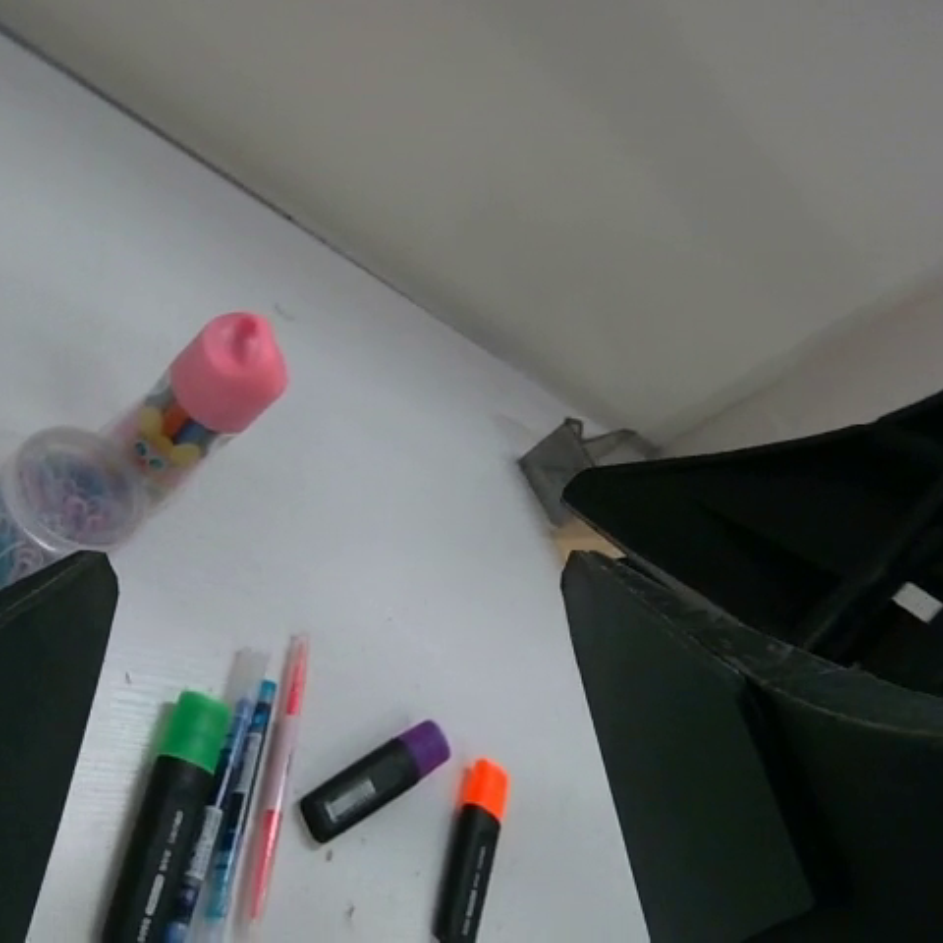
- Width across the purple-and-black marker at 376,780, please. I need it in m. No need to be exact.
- 0.03 m
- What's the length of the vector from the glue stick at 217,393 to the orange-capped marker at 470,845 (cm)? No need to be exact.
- 28 cm
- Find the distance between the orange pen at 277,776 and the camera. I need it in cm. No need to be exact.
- 36 cm
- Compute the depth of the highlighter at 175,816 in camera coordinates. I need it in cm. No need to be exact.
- 31 cm
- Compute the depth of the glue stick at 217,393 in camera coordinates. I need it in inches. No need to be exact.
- 12 in
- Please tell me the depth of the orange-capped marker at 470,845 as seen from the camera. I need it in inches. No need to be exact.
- 16 in
